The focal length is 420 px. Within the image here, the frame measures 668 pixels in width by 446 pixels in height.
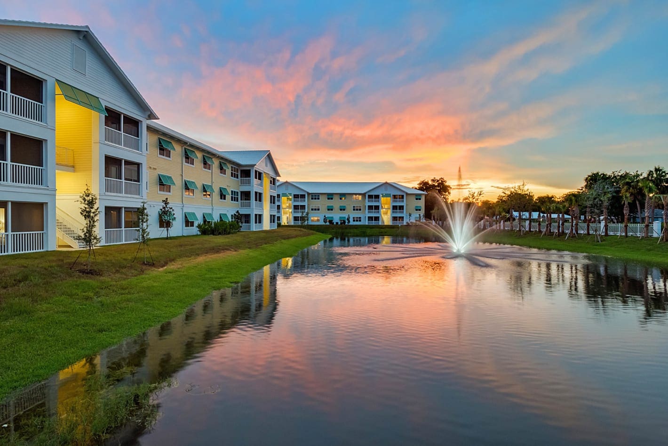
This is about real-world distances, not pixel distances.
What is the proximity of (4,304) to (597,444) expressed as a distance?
13963 mm

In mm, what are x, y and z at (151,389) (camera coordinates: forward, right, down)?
(8031, -3460, 3161)

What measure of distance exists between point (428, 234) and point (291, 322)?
66.1 meters

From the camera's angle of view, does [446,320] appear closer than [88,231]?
Yes

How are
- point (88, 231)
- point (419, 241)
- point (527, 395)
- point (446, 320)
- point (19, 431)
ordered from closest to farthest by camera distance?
point (19, 431) → point (527, 395) → point (446, 320) → point (88, 231) → point (419, 241)

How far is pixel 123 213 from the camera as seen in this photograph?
27.6 m

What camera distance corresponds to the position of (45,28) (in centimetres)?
2092

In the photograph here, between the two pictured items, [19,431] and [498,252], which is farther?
[498,252]

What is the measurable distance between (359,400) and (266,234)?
4115 cm

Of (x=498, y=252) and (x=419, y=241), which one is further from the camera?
(x=419, y=241)

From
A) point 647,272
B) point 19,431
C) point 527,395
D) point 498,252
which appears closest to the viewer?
point 19,431

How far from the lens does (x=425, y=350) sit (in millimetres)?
10500

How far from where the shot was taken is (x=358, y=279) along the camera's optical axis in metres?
22.5

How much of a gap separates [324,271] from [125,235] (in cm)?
1339

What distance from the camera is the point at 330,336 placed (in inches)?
463

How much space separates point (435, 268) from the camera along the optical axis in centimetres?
2748

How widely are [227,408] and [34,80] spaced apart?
2214 cm

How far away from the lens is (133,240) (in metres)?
28.7

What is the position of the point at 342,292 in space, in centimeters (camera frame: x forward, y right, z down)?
(1847, 36, 304)

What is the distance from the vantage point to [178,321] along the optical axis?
43.4ft

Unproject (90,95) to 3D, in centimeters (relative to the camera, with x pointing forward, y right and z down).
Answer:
(2402, -1384, -721)

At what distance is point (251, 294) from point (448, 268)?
14460mm

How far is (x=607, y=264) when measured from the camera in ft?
96.2
